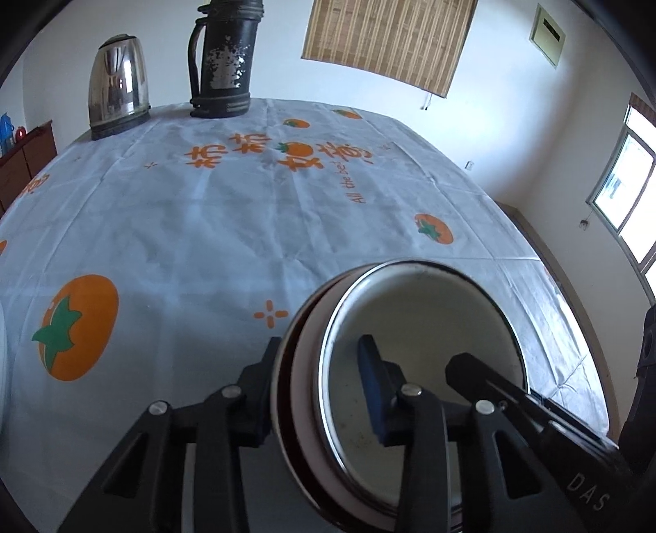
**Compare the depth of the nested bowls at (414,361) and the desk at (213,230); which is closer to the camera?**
The nested bowls

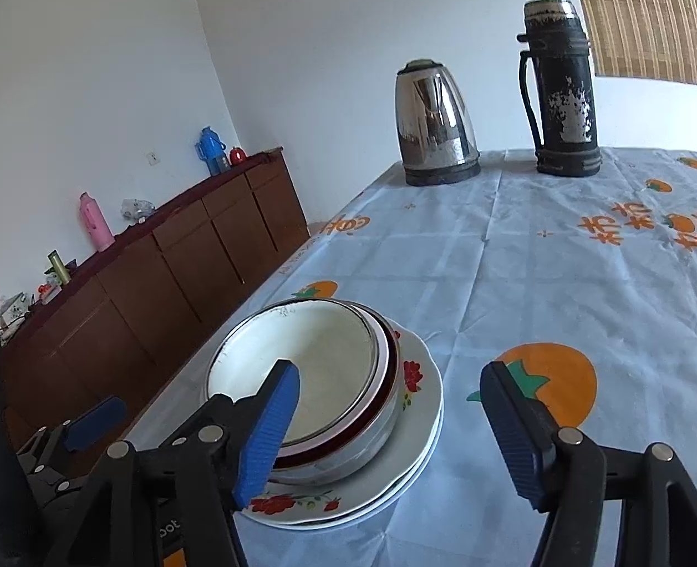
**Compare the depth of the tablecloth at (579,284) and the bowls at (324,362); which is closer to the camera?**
The bowls

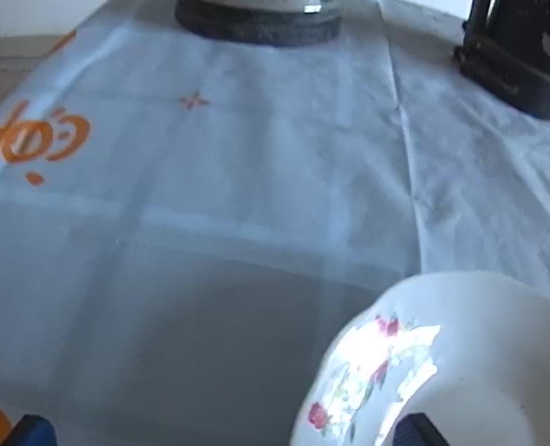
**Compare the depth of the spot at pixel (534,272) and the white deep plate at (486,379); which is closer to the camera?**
The white deep plate at (486,379)

